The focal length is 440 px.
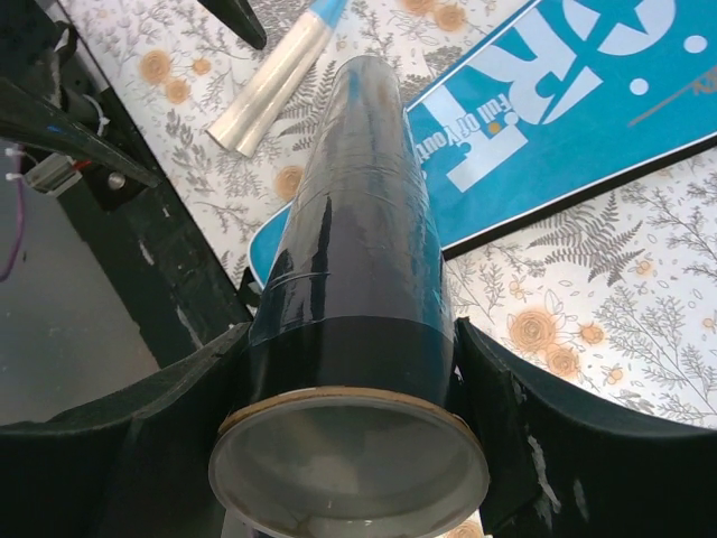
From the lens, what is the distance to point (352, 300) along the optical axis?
0.112 m

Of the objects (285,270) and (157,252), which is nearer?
(285,270)

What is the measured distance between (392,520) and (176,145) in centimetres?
48.3

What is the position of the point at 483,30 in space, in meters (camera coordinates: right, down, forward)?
(0.129, -0.251, 0.451)

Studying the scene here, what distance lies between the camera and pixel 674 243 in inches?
16.56

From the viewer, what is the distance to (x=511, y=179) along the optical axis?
1.396 feet

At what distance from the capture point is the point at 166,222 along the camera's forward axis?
0.494m

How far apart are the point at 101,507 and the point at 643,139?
1.599 ft

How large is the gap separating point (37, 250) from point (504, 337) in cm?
53.9

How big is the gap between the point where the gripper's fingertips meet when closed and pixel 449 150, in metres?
0.332

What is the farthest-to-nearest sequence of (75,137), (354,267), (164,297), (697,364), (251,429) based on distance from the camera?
1. (164,297)
2. (697,364)
3. (75,137)
4. (354,267)
5. (251,429)

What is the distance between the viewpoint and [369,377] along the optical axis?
9.1 cm

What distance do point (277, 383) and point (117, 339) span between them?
1.575 ft

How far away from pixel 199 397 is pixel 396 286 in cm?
5.6

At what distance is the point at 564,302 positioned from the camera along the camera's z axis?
0.433m

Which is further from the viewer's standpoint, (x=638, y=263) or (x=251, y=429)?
(x=638, y=263)

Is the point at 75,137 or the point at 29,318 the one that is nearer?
the point at 75,137

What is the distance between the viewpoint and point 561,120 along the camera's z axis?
0.423 metres

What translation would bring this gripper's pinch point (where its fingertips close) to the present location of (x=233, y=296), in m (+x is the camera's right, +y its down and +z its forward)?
(-0.135, 0.005, 0.331)

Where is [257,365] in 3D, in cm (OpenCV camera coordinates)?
(-2.4, 2.2, 10.6)

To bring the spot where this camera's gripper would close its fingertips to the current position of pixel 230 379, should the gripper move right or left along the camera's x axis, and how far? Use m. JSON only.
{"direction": "left", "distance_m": 0.031}

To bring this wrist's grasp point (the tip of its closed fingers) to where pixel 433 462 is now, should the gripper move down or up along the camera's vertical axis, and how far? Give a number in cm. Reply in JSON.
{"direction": "down", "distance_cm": 2.7}

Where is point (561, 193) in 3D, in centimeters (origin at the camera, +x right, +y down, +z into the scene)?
(19.3, -7.6, 41.6)

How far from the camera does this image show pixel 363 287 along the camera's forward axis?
117 millimetres

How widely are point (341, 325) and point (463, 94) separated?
1.307 ft

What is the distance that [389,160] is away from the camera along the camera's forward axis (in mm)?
195

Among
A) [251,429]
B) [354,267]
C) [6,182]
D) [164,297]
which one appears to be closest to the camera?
[251,429]
